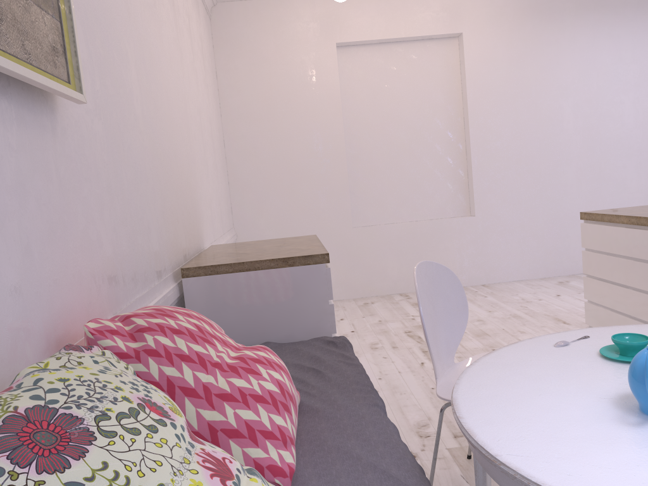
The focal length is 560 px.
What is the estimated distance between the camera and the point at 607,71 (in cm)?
555

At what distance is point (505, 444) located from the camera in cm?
105

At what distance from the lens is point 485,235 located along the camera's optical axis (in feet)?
18.4

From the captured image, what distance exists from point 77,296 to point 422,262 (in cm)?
113

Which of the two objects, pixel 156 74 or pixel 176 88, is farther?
pixel 176 88

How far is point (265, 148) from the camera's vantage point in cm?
538

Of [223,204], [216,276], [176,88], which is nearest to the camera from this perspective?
[216,276]

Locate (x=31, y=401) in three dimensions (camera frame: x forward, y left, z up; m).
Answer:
(0.72, 0.37, -0.20)

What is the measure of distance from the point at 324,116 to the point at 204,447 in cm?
481

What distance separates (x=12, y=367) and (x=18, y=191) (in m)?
0.35

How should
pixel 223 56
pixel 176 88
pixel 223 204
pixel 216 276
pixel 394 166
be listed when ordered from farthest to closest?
1. pixel 394 166
2. pixel 223 56
3. pixel 223 204
4. pixel 176 88
5. pixel 216 276

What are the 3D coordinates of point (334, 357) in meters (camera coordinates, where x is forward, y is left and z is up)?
(2.17, -0.04, -0.44)

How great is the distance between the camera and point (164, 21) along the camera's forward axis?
290 cm

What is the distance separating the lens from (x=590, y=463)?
952mm

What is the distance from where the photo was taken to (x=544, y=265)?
569cm

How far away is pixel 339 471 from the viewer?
1.30 m

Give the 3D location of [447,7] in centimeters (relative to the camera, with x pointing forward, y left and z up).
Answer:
(538, -119, 226)

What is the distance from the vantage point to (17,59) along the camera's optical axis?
1.04 meters

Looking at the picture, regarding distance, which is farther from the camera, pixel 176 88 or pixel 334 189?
pixel 334 189

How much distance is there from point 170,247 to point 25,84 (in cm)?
134

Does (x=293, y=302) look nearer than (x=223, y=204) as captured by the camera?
Yes

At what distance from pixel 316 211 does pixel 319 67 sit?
1374mm

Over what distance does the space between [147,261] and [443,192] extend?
411 centimetres
